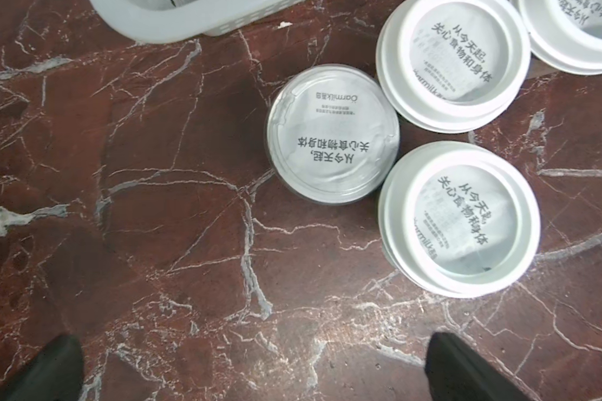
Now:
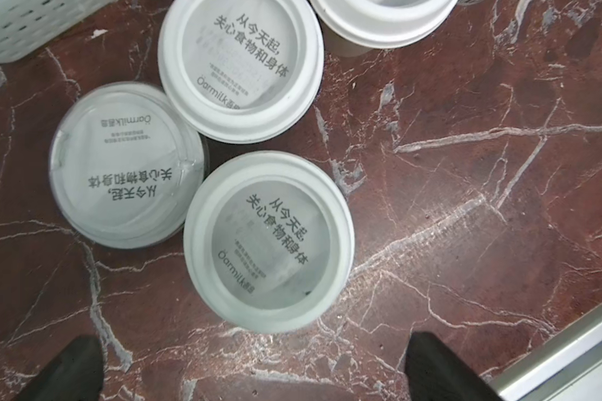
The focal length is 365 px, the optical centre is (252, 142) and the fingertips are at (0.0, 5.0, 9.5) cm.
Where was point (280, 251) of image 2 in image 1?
[465, 228]
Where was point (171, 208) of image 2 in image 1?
[370, 174]
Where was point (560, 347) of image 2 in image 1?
out of view
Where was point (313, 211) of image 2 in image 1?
[502, 200]
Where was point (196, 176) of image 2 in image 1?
[391, 152]
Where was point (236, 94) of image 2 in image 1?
[445, 89]
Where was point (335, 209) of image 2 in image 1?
[530, 201]
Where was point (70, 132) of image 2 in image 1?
[289, 97]
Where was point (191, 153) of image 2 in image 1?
[390, 133]
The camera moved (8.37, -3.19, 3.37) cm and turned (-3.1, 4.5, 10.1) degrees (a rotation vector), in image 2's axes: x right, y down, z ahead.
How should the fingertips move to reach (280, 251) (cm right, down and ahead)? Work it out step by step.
Match in image 1: (465, 228)
Lens distortion: small
Without the rotation = (465, 228) rotated by (3.1, -4.5, -10.1) degrees = (436, 170)
Shift in x = 436 − 280 = 156 px
Pixels from centre = 436 − 252 = 184 px
Depth = (focal length × move right − pixels from centre × move ahead) ÷ shift = (365 × 8.37 − 184 × 3.37) ÷ 156 = (3055.05 − 620.08) ÷ 156 = 2434.97 ÷ 156 = 15.6 cm
Right of the camera ≈ 1.2 cm
Down from the camera ≈ 4.4 cm
Offset = (right, down, depth) − fingertips = (1.2, 4.4, 15.6) − (0.0, 5.0, 9.5) = (1.2, -0.6, 6.1) cm
Would the fingertips close on that exact spot? no
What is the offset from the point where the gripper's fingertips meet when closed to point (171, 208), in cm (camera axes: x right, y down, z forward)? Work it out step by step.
Match in image 1: (370, 174)
Lens distortion: small
Without the rotation = (370, 174) rotated by (3.1, -4.5, -10.1) degrees = (341, 136)
Shift in x = 341 − 171 = 170 px
Pixels from centre = 341 − 252 = 89 px
Depth = (focal length × move right − pixels from centre × move ahead) ÷ shift = (365 × 8.37 − 89 × 3.37) ÷ 170 = (3055.05 − 299.93) ÷ 170 = 2755.12 ÷ 170 = 16.2 cm
Right of the camera ≈ -3.6 cm
Down from the camera ≈ 2.7 cm
Offset = (right, down, depth) − fingertips = (-3.6, 2.7, 16.2) − (0.0, 5.0, 9.5) = (-3.6, -2.3, 6.7) cm
Would the fingertips close on that exact spot? no
